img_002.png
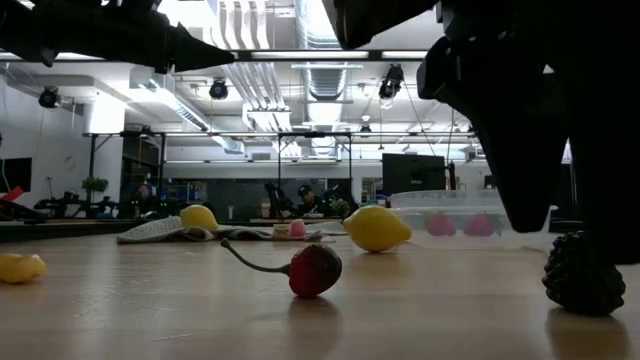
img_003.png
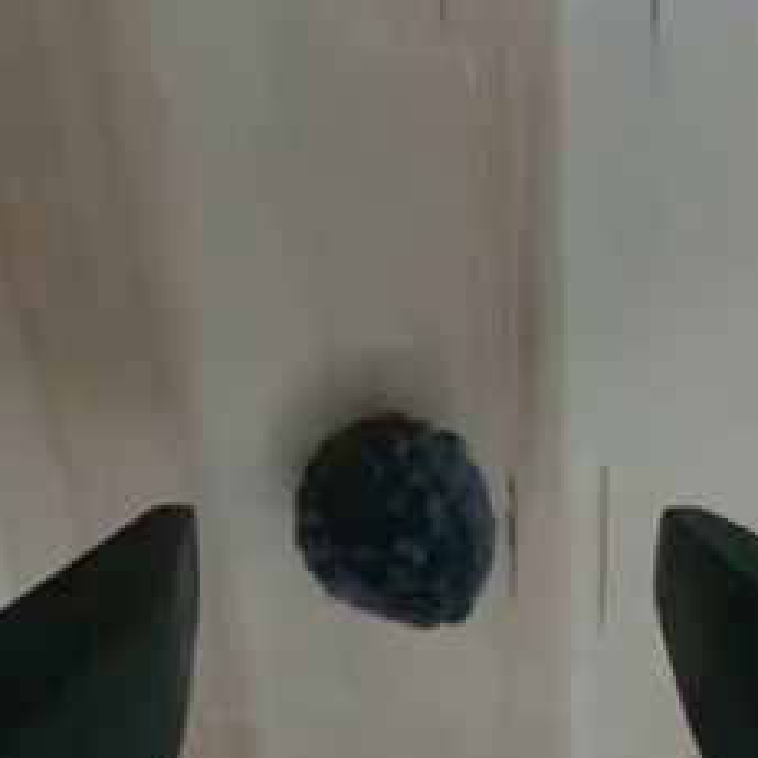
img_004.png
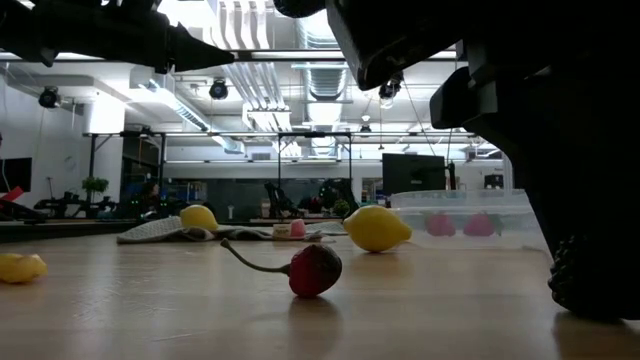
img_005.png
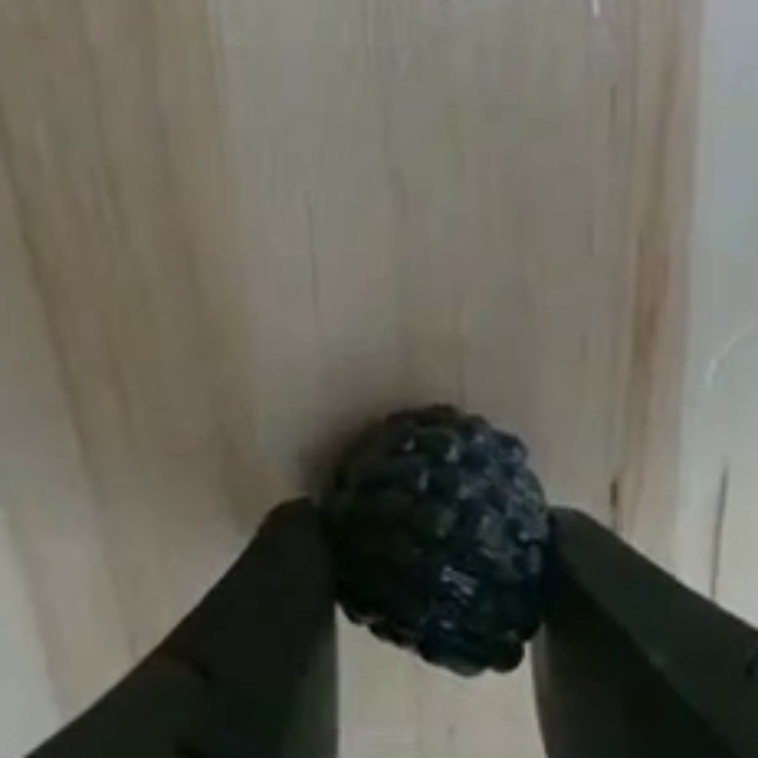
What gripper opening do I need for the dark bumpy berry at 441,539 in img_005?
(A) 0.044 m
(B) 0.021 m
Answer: (B) 0.021 m
